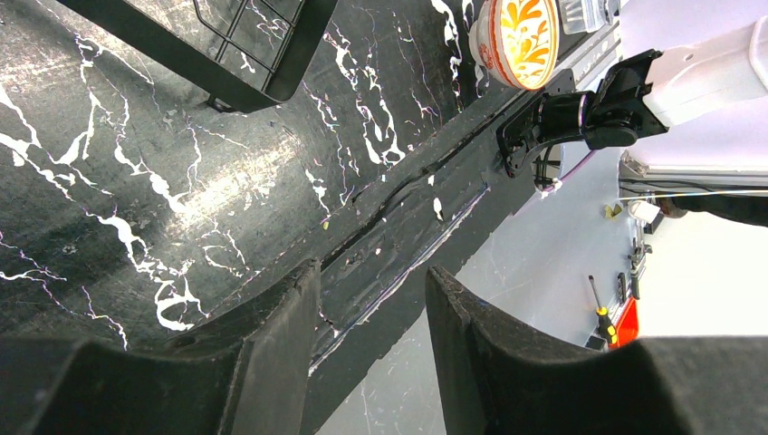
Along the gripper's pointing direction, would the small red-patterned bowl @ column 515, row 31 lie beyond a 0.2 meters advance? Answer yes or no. yes
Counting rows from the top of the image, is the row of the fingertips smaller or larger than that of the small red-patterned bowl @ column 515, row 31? larger
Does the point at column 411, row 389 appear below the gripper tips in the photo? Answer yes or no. yes
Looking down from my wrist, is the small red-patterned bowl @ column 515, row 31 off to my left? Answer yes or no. no
